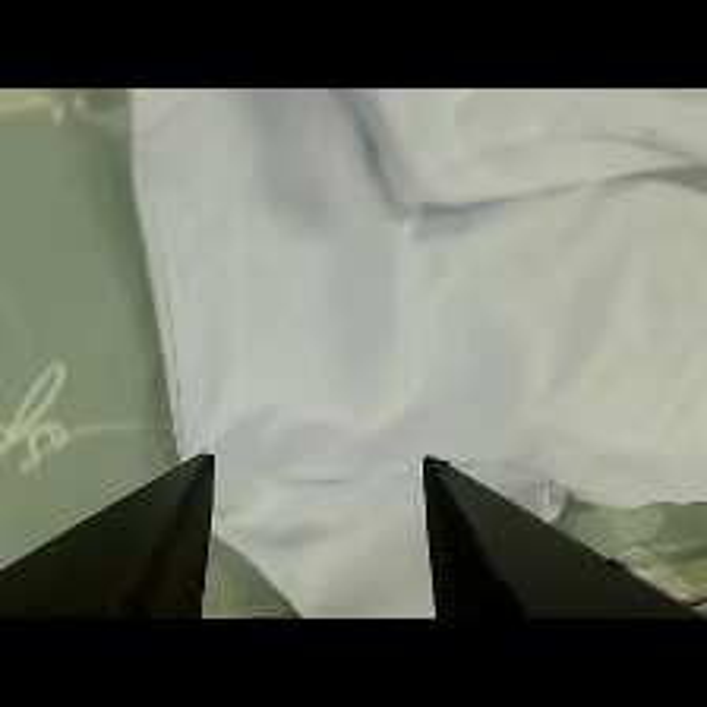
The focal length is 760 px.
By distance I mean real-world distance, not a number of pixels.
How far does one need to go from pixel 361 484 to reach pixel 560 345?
0.376 ft

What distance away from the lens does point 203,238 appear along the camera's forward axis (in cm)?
24.9

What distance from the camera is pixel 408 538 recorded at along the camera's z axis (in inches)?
14.95

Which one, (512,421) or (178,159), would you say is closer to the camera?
(178,159)

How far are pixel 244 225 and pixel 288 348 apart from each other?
0.176 ft

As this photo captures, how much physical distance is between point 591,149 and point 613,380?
136 millimetres

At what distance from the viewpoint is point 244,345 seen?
0.276 metres

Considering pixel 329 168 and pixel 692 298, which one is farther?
pixel 692 298

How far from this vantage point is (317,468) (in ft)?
1.078

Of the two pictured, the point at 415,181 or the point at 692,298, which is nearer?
the point at 415,181

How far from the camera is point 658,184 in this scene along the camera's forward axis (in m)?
0.330

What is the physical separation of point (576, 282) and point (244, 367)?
15.9cm

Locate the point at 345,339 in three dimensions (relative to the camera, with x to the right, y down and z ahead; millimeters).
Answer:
(6, -10, 298)

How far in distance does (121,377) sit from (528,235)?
0.172 m

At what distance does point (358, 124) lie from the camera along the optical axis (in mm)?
253

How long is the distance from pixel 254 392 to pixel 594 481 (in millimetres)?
231

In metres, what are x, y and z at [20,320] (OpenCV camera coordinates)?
(-0.096, -0.014, 0.236)

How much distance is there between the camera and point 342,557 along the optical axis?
14.23 inches

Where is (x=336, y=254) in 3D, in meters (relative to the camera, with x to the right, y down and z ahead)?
(0.002, -0.041, 0.276)

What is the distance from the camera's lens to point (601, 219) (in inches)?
12.86

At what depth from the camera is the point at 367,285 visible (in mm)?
290
